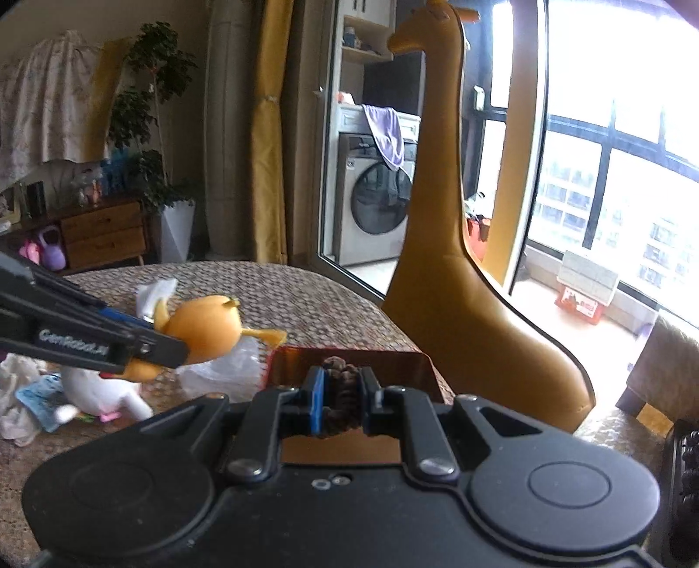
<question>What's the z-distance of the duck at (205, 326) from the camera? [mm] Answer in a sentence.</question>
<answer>The duck at (205, 326) lies at roughly 181 millimetres from the camera.</answer>
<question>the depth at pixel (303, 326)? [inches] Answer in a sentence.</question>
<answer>Measured from the camera, pixel (303, 326) is 20.0 inches away.</answer>
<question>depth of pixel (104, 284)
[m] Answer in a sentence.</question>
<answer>Pixel (104, 284) lies at roughly 0.585 metres from the camera.</answer>
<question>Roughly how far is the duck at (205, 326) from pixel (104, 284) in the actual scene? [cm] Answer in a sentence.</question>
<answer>Going straight from the duck at (205, 326) to pixel (104, 284) covers 61.2 centimetres.</answer>
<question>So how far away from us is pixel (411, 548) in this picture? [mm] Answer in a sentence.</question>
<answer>The camera is separated from pixel (411, 548) by 37 millimetres.</answer>
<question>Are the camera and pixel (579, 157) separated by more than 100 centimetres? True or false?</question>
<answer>True.</answer>
